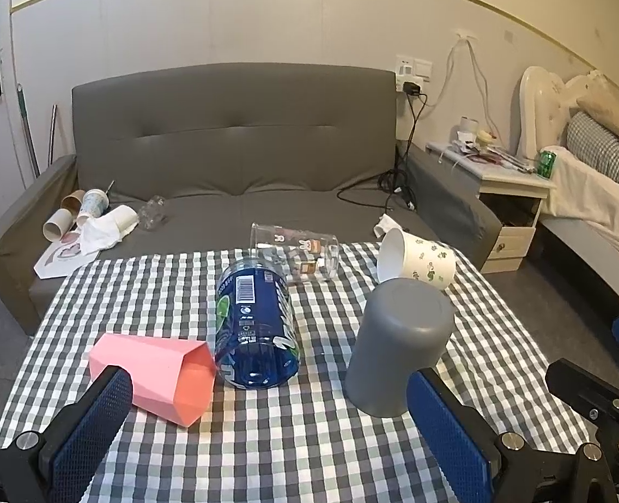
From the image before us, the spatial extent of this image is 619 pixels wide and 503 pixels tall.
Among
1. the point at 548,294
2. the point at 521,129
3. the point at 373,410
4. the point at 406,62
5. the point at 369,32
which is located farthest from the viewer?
the point at 521,129

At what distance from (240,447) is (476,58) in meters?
1.616

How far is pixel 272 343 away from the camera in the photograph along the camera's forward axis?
24.0cm

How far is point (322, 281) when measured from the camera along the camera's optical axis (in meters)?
0.405

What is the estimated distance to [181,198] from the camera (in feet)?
3.465

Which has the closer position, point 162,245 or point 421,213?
point 162,245

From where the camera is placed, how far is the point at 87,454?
61 millimetres

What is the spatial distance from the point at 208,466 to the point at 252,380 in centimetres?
8.7

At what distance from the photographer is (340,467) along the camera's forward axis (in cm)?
21.5

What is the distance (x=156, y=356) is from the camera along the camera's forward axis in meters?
0.217

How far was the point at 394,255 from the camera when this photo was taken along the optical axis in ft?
1.278

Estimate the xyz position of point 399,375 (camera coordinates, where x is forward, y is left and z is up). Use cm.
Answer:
(22.6, -6.7, -8.8)

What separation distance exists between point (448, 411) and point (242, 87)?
112.3cm

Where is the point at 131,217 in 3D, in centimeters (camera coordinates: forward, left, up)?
(87.7, 51.3, 10.6)

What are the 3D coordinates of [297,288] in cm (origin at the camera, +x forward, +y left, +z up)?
(39.2, 1.4, -4.3)

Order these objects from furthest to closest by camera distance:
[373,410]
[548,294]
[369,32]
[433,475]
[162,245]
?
[548,294]
[369,32]
[162,245]
[373,410]
[433,475]

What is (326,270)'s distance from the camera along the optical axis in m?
0.387

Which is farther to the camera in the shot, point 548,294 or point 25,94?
point 548,294

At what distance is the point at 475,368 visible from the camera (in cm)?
30.5

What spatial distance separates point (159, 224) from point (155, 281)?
1.933ft

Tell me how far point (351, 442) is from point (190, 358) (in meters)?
0.143

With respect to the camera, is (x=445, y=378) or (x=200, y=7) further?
(x=200, y=7)

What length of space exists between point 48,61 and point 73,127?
0.331 m
